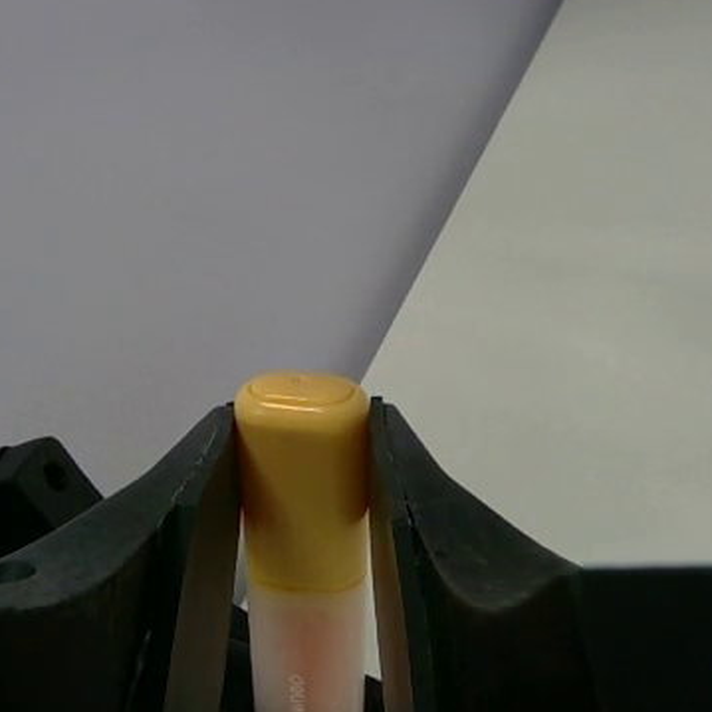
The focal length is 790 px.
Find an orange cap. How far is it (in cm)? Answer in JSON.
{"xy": [300, 421], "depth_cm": 13.5}
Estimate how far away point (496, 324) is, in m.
0.51
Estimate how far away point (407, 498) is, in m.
0.10
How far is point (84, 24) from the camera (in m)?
0.50
